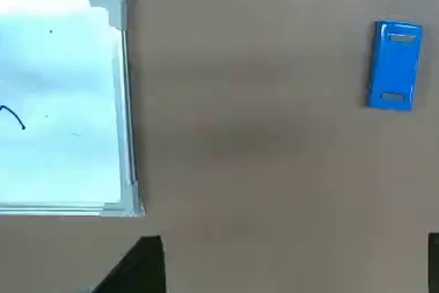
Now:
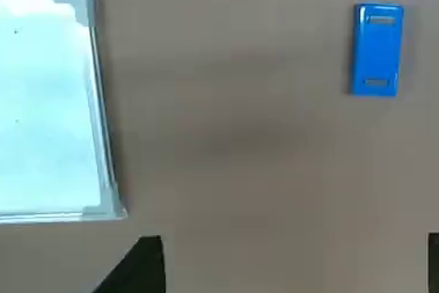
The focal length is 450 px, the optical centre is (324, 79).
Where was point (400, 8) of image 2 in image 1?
[419, 28]
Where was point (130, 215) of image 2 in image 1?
[147, 213]
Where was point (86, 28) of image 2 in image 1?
[118, 31]
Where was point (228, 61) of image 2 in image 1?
[252, 69]
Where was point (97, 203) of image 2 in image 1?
[117, 199]
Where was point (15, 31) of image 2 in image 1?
[51, 31]
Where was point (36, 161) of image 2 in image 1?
[61, 156]
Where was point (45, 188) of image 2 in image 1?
[68, 182]
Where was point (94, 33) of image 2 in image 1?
[125, 35]
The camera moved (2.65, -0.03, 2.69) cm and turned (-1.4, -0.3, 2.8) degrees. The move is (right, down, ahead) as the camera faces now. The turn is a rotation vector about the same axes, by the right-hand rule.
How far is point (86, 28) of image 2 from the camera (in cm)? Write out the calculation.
Match in image 1: (118, 31)
Lens distortion: small
Without the rotation = (118, 31) rotated by (1.4, 0.3, -2.8) degrees = (118, 30)
Shift in x = 118 - 86 = 32 px
Pixels from centre = 118 - 324 = -206 px
Depth = (focal length × move right - pixels from centre × move ahead) / shift = (450 × 2.65 - (-206) × 2.69) / 32 = (1192.5 - (-554.14)) / 32 = 1746.64 / 32 = 54.6 cm
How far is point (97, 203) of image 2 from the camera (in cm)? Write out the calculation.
Match in image 1: (117, 199)
Lens distortion: small
Without the rotation = (117, 199) rotated by (1.4, 0.3, -2.8) degrees = (127, 197)
Shift in x = 127 - 97 = 30 px
Pixels from centre = 127 - 324 = -197 px
Depth = (focal length × move right - pixels from centre × move ahead) / shift = (450 × 2.65 - (-197) × 2.69) / 30 = (1192.5 - (-529.93)) / 30 = 1722.43 / 30 = 57.4 cm
